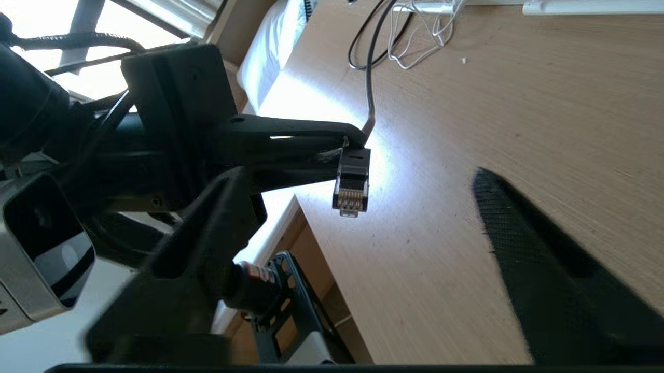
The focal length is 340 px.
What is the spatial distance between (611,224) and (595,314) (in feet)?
0.816

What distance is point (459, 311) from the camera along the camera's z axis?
13.01 inches

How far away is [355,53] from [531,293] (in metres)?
0.691

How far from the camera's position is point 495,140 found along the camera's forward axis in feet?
1.182

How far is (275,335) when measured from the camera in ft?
1.963

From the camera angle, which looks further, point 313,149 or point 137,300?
point 313,149

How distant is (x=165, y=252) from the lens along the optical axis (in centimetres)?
7.8

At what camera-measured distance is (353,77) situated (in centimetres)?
67.2

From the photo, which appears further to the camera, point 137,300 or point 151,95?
point 151,95

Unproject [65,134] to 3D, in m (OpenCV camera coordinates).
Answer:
(-0.139, -0.027, 0.172)

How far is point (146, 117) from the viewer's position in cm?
14.4

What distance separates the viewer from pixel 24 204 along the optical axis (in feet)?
0.350

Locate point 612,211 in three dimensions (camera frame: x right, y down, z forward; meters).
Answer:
(0.212, 0.019, 0.254)

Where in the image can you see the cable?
(370,78)

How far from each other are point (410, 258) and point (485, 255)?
0.319 feet

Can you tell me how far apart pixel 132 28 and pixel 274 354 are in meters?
2.278

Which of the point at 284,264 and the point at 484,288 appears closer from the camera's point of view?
the point at 484,288

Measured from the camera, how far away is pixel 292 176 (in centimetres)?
15.9
